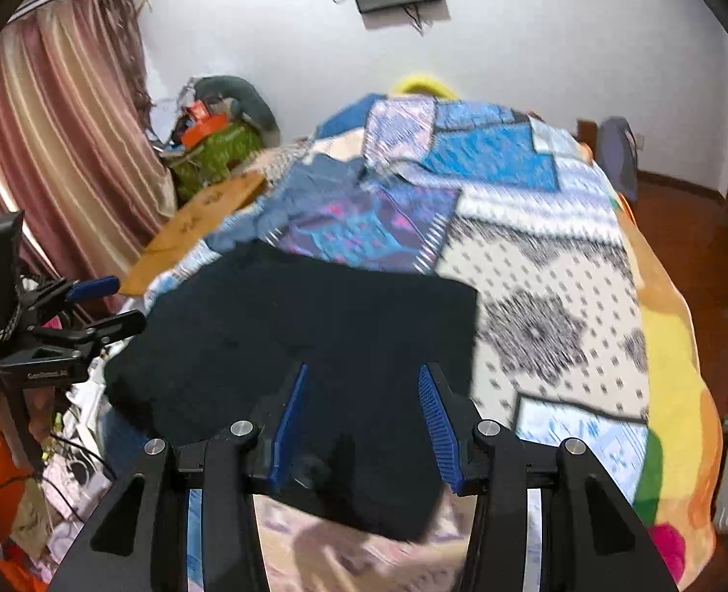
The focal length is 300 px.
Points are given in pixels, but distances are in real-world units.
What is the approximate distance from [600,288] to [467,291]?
155 millimetres

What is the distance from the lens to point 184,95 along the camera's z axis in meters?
1.279

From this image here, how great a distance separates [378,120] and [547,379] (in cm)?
69.3

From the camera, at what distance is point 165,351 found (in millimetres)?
241

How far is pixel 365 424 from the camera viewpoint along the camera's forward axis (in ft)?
0.556

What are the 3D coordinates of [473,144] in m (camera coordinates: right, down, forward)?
(0.207, -0.286, 0.490)

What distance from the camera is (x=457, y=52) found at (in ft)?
3.358

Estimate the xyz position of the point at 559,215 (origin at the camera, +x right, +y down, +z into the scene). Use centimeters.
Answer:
(25.0, -10.3, 31.6)

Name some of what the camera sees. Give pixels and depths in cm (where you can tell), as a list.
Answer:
- green bag [210, 155]: 132.9 cm
- striped curtain [64, 136]

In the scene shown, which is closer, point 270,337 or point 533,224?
point 270,337

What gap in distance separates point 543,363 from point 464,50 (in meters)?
1.492

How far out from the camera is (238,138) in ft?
4.762

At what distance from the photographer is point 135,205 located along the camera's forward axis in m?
1.293

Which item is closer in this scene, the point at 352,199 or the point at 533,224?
the point at 533,224

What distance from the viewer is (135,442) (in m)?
0.175

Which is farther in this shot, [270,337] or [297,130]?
[297,130]

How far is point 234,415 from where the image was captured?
182 mm

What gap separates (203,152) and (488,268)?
5.262 feet
